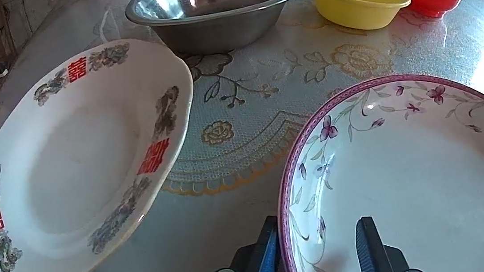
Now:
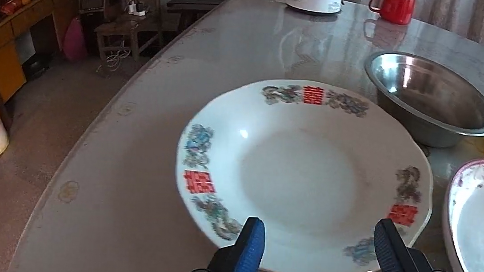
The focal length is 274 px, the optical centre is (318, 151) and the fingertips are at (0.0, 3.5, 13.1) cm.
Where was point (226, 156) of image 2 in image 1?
[14, 183]
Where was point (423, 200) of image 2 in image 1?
[177, 125]
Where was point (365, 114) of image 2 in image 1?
[126, 57]
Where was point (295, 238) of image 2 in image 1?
[68, 238]
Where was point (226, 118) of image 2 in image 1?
[10, 145]
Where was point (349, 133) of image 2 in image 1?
[115, 87]
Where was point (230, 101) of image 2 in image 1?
[9, 125]
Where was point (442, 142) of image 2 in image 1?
[246, 36]
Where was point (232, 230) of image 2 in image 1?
[11, 261]
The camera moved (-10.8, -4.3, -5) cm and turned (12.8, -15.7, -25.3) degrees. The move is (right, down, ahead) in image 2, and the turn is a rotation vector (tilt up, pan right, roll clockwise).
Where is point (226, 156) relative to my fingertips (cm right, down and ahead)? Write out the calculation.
Same point in image 1: (14, 183)
Lens distortion: too large to triangulate
Estimated depth ≈ 20.9 cm
Right of the camera ≈ -7.3 cm
Down from the camera ≈ 0.4 cm
From the fingertips = (right, down, depth) - fingertips = (-7.3, 0.4, 20.9) - (0.0, 3.5, 13.1) = (-7.3, -3.1, 7.8) cm
Is that point where the fingertips would close? no
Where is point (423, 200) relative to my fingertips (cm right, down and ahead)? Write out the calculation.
Same point in image 1: (177, 125)
Lens distortion: too large to triangulate
Estimated depth ≈ 19.1 cm
Right of the camera ≈ 7.8 cm
Down from the camera ≈ 3.7 cm
From the fingertips = (right, down, depth) - fingertips = (7.8, 3.7, 19.1) - (0.0, 3.5, 13.1) = (7.8, 0.2, 6.0) cm
Is that point where the fingertips would close? no
